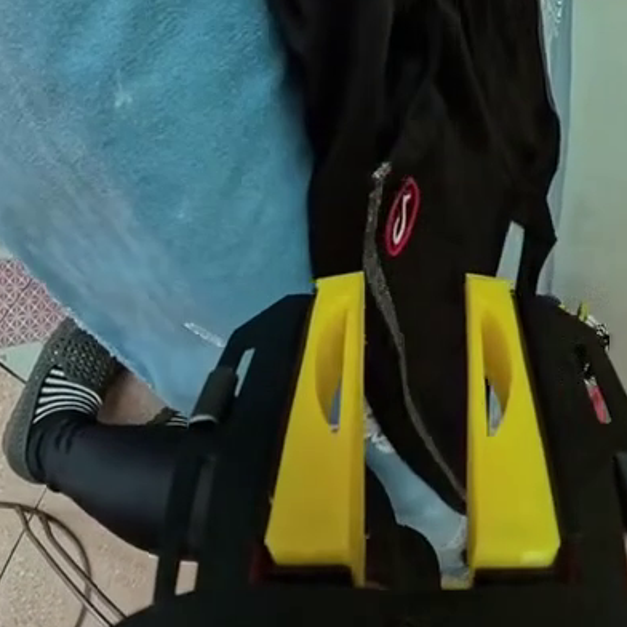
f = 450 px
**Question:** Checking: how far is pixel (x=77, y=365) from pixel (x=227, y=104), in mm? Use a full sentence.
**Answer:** Measured point to point, pixel (x=77, y=365) and pixel (x=227, y=104) are 689 mm apart.

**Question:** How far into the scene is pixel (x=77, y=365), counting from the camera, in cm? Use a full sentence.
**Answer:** The depth of pixel (x=77, y=365) is 72.1 cm.

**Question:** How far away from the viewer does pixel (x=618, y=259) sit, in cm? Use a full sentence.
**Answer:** The z-distance from the camera to pixel (x=618, y=259) is 137.9 cm.

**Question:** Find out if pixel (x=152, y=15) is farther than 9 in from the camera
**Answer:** no

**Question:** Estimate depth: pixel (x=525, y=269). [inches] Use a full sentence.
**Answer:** The estimated depth of pixel (x=525, y=269) from the camera is 37.1 in.

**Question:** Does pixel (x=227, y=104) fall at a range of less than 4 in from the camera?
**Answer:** no

